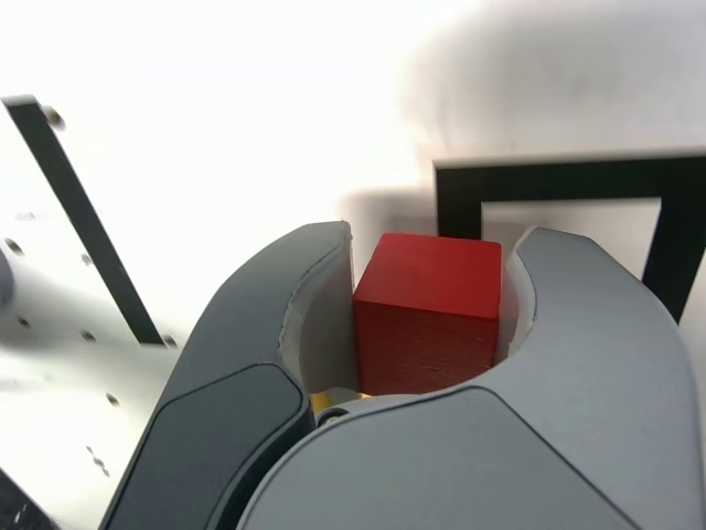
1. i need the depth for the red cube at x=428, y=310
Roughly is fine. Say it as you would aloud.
One hundred twelve millimetres
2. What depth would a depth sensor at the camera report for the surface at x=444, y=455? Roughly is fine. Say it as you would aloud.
Fifty-five millimetres
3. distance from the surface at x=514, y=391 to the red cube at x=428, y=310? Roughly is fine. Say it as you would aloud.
Fifty millimetres
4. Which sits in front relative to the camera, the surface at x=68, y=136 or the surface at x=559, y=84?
The surface at x=559, y=84
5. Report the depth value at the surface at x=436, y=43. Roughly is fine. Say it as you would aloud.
One hundred forty-one millimetres
